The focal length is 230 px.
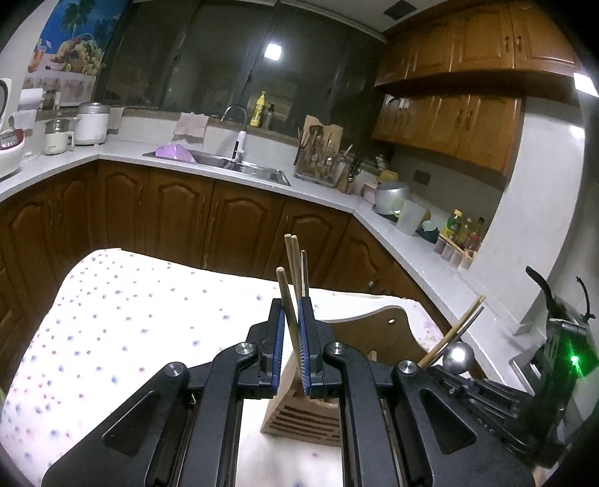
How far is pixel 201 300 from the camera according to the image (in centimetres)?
36.2

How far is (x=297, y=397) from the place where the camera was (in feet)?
0.504

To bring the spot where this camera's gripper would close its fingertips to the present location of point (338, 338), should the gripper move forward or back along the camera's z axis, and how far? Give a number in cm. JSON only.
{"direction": "forward", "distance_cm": 7.0}

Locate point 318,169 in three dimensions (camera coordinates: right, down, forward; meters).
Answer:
(0.193, -0.499, 1.435)

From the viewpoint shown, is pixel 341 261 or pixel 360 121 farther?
pixel 360 121

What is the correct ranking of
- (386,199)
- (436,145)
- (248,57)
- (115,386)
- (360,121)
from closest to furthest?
(115,386), (436,145), (386,199), (248,57), (360,121)

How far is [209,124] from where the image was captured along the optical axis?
4.455 ft

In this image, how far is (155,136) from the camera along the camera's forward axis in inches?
52.11

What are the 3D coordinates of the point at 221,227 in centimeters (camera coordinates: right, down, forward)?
(-34.1, -9.3, 114.0)

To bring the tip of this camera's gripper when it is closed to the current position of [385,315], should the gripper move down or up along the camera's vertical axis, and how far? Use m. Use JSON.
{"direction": "down", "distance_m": 0.027}

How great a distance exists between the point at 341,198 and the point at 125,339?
1.295 meters

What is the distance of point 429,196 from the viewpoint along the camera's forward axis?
128.7 centimetres

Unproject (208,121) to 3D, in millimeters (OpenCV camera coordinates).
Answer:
(-545, -850, 1347)

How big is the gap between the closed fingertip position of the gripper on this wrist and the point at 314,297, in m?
0.339

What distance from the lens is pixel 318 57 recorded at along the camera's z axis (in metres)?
1.348

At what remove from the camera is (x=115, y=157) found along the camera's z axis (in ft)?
2.871

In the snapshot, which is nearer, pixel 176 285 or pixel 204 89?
pixel 176 285

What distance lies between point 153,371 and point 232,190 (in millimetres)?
946

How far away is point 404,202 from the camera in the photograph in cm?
110.3

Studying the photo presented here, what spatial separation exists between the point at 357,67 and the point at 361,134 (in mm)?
594

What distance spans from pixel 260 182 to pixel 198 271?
0.732 meters

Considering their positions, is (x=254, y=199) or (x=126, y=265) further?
(x=254, y=199)

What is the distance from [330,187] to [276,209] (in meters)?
0.575

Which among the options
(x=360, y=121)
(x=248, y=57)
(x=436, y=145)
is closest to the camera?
(x=436, y=145)

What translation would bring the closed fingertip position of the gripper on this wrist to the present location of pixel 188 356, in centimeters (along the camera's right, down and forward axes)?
(-13.4, 11.2, 13.3)

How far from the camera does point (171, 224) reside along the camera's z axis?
1093mm

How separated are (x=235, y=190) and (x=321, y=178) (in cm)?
65.4
